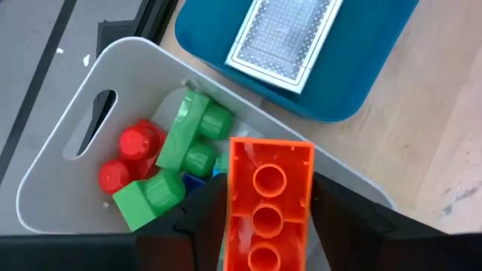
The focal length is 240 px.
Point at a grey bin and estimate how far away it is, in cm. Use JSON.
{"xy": [91, 83], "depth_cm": 14.9}
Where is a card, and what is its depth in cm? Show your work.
Pixel: (285, 34)
Edge pixels: (246, 15), (320, 49)
Span in pixels = √((320 - 246)² + (49 - 15)²) = 81 px
Physical span ≈ 6.5 cm
Distance = focal length · physical span / span in pixels = 240 · 6.5 / 81 = 19.3 cm
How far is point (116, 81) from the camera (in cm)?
16.1
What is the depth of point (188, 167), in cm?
18.6
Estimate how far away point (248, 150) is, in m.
0.10
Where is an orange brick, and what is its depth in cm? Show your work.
Pixel: (267, 203)
Edge pixels: (228, 203), (309, 208)
Span in pixels = √((309 - 228)² + (208 - 203)²) = 81 px
Physical span ≈ 3.0 cm
Distance = focal length · physical span / span in pixels = 240 · 3.0 / 81 = 8.9 cm
